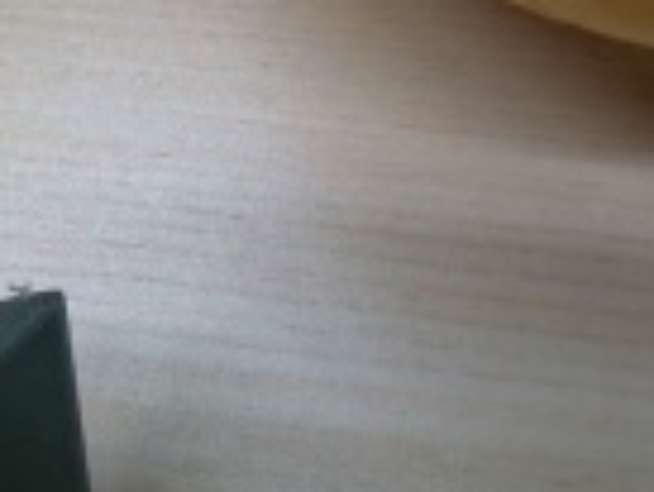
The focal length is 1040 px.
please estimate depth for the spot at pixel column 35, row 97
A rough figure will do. It's roughly 5 in from the lens.
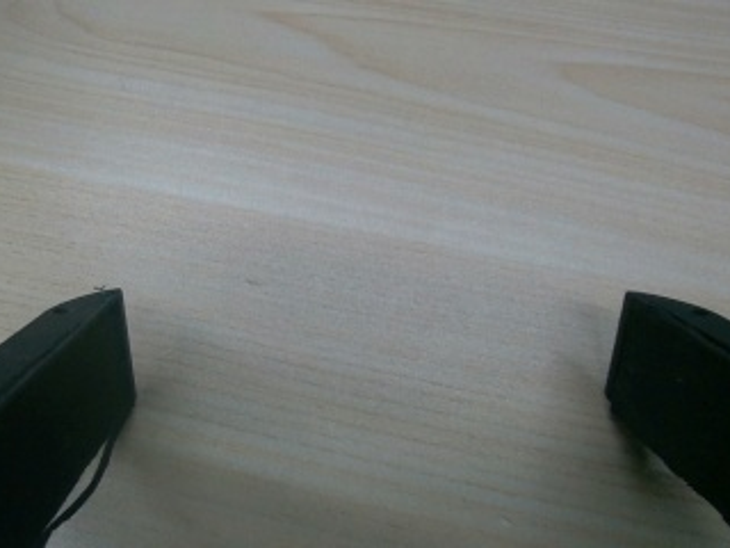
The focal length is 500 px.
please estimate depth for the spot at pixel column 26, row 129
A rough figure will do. It's roughly 5 in from the lens.
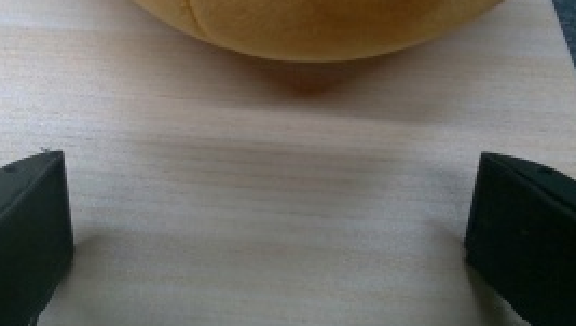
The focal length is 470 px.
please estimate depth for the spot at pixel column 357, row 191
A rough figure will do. It's roughly 4 in from the lens.
